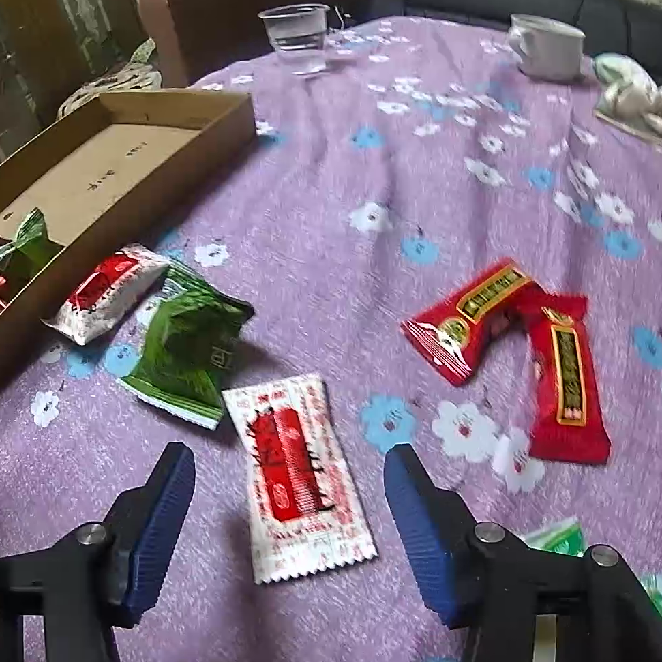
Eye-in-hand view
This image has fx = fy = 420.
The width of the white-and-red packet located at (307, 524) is 3.6 centimeters.
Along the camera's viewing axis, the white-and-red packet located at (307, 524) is 13.0 centimeters out.
